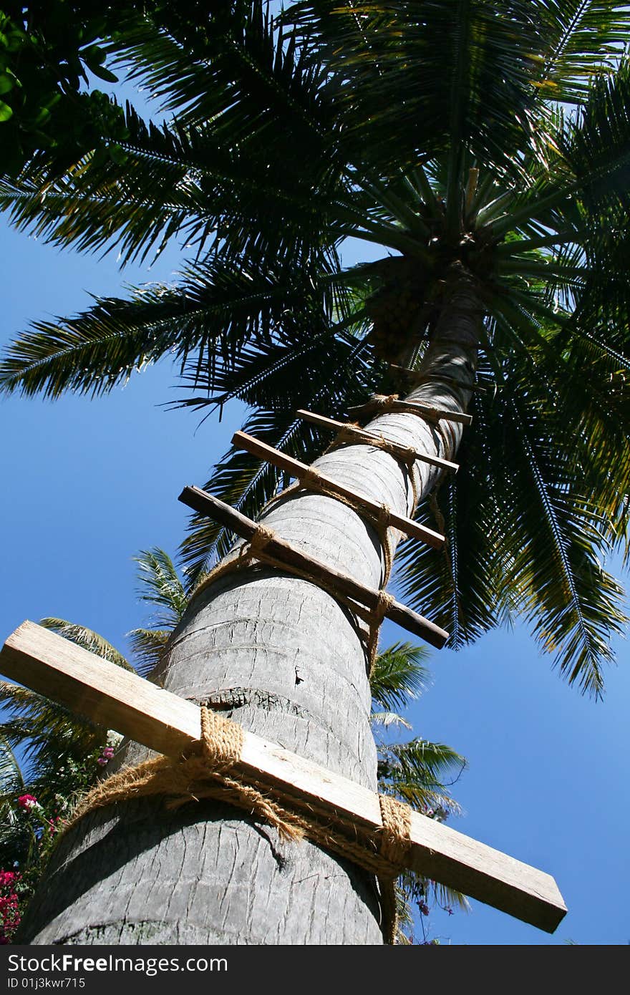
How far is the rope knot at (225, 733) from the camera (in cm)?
129.5
